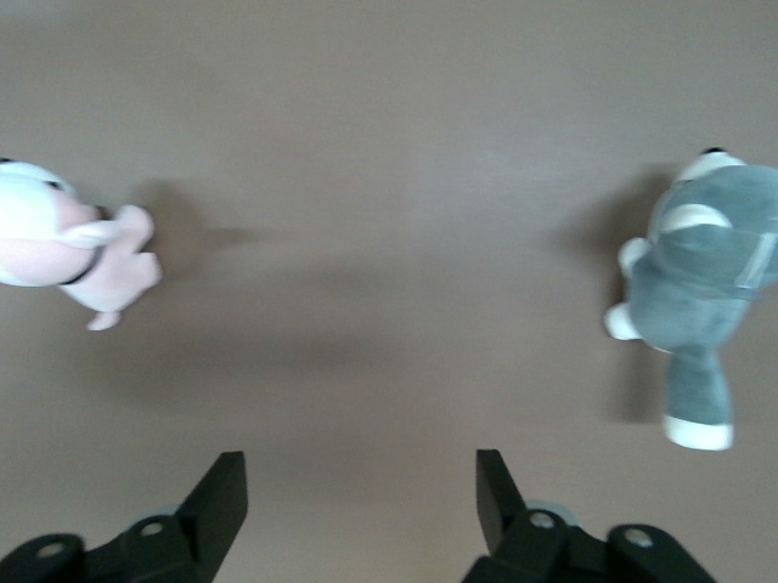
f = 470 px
For a straight-on approach to the toy at pixel <703, 264>, what lateral and vertical repositioning does the gripper need first? No need to be exact. Use a full sentence. -> You point straight at the toy at pixel <703, 264> after moving 10 in right and 2 in up.
The toy at pixel <703, 264> is how far from the camera? No need to be exact. Use a full sentence. -> The toy at pixel <703, 264> appears at a camera distance of 15 in.
